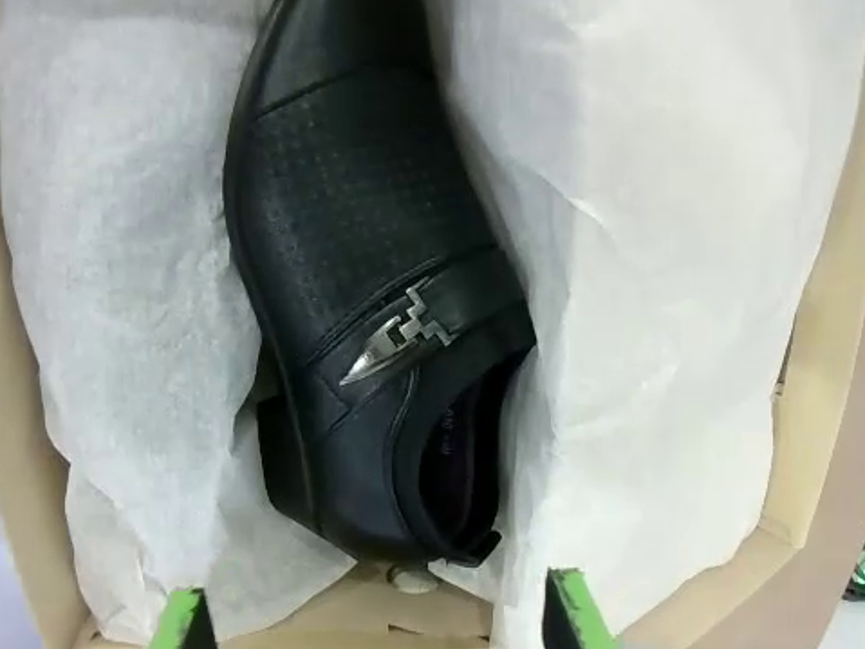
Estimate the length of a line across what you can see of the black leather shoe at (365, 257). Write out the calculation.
Actual span ~ 9.4 cm
Opposite edges: (243, 275), (495, 238)
Apparent span = sqrt((495 - 243)**2 + (275 - 238)**2) = 255 px
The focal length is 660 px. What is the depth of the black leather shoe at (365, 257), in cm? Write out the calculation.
Depth = focal length * actual span / apparent span = 660 * 9.4 / 255 = 24.3 cm
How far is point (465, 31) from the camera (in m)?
0.199
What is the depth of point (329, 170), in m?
0.221
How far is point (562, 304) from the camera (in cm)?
20.3
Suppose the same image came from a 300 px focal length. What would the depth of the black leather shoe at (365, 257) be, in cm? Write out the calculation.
Depth = focal length * actual span / apparent span = 300 * 9.4 / 255 = 11.1 cm
